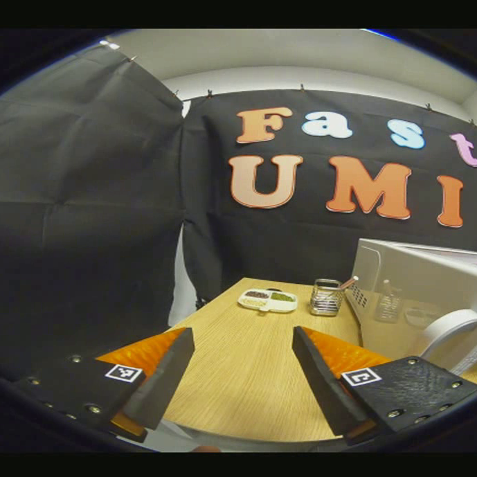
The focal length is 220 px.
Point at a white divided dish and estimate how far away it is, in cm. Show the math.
Location: (268, 299)
Edge pixels: (238, 297), (297, 302)
Apparent size = sqrt((297 - 238)**2 + (302 - 297)**2) = 59 px
Physical size ~ 17.8 cm
Depth = focal length * physical size / apparent size = 220 * 17.8 / 59 = 66.4 cm
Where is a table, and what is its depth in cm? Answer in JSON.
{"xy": [241, 385], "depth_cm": 26.5}
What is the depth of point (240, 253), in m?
1.021
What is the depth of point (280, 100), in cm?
88.2
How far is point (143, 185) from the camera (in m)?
0.856
